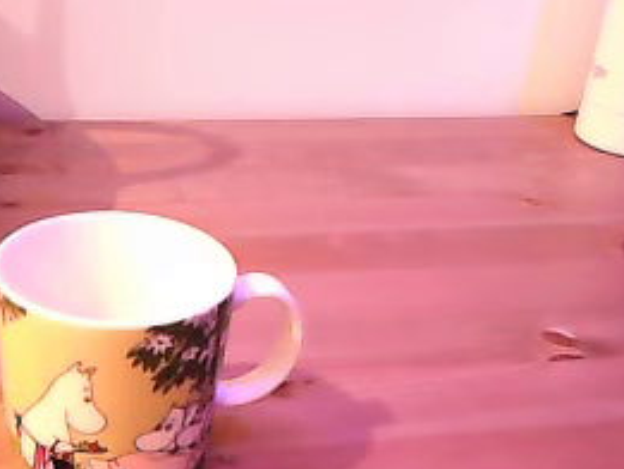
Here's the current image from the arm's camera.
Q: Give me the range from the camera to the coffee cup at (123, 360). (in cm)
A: The camera is 32.9cm from the coffee cup at (123, 360).
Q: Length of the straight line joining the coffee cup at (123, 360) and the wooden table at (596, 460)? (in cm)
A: It comes to 20.0cm.
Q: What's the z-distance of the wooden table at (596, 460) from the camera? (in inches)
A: About 16.8in from the camera.
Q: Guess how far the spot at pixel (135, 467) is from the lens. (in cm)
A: It's about 35.2cm away.
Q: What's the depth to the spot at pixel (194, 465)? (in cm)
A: Somewhere near 37.4cm.
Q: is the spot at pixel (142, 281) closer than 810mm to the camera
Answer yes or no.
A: Yes
